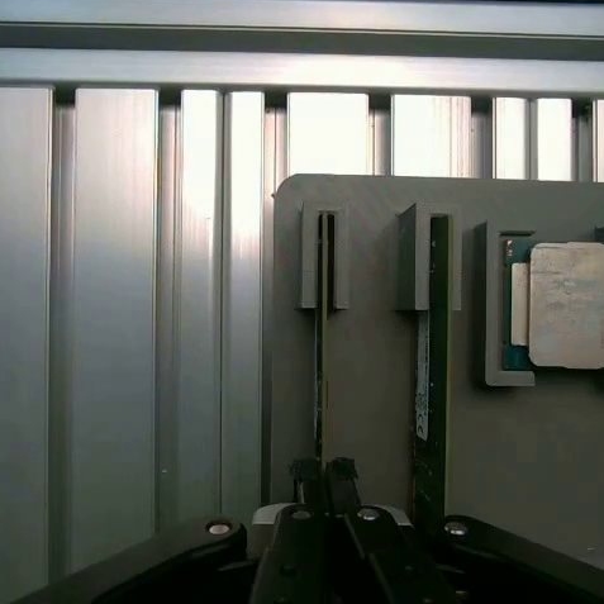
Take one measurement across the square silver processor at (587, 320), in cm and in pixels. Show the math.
Physical size ≈ 4.3 cm
Opposite edges: (587, 243), (587, 367)
Apparent size = 367 - 243 = 124 px
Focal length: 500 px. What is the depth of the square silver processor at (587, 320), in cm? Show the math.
Depth = focal length * physical size / apparent size = 500 * 4.3 / 124 = 17.3 cm
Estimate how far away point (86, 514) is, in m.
0.184
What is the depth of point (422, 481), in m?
0.172
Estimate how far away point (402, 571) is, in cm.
8.1
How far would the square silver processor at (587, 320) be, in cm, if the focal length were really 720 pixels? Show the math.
Depth = focal length * physical size / apparent size = 720 * 4.3 / 124 = 25.0 cm
